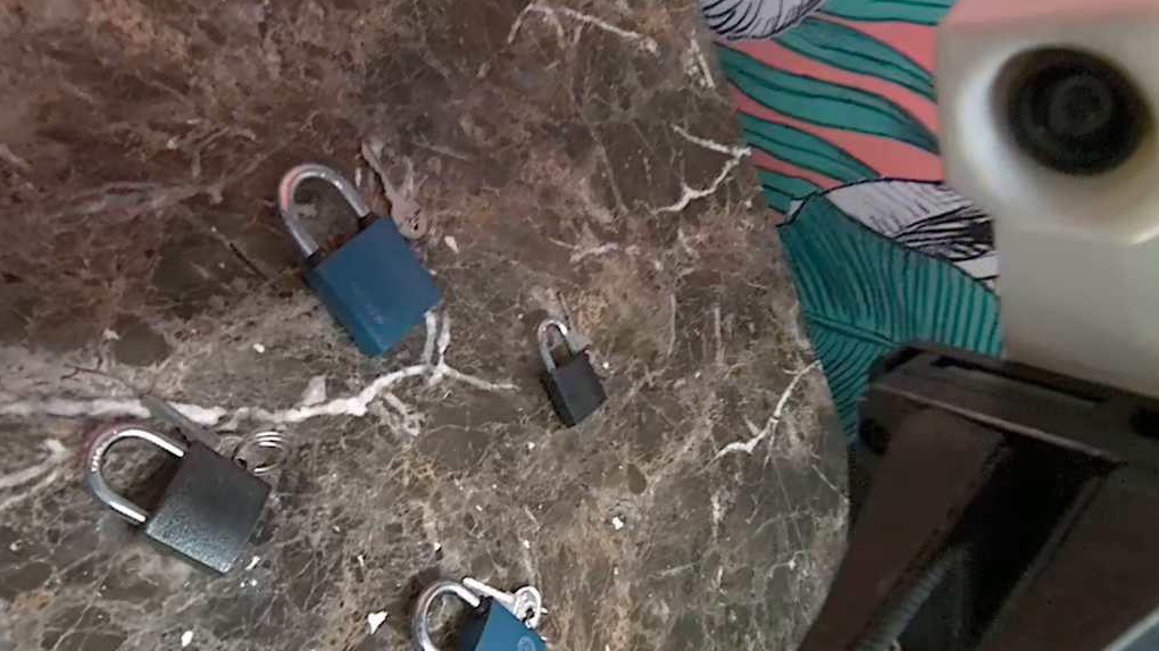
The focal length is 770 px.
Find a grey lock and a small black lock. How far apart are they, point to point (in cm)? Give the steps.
Grey lock: at (180, 497), depth ≈ 23.5 cm
Small black lock: at (568, 372), depth ≈ 38.8 cm
Offset in the image plane ≈ 11.5 cm
Depth offset = 38.8 - 23.5 = 15.3 cm
Distance = √(offset in the image plane² + depth offset²) = √(11.5² + 15.3²) = 19.1 cm
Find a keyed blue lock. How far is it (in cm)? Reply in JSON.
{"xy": [483, 648], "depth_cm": 30.6}
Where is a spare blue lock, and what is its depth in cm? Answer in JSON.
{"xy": [358, 261], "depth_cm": 29.9}
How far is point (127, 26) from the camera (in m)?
0.27
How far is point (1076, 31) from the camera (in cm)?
9.1
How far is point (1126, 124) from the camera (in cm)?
9.6
